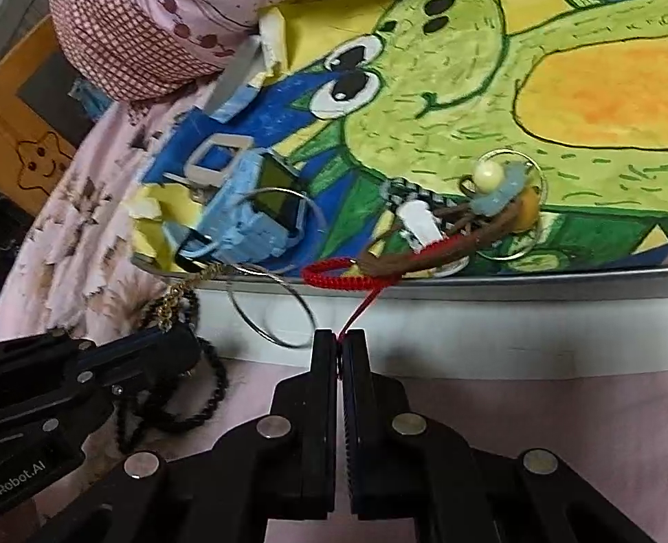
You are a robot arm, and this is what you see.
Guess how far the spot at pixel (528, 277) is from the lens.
4.1 in

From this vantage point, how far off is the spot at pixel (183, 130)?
11.0 in

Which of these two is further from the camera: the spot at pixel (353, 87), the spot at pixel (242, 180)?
the spot at pixel (353, 87)

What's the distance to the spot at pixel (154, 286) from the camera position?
10.8 in

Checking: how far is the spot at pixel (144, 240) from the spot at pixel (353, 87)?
6.5 in

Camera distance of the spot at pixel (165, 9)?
11.1 in

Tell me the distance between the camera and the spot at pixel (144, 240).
9.7 in

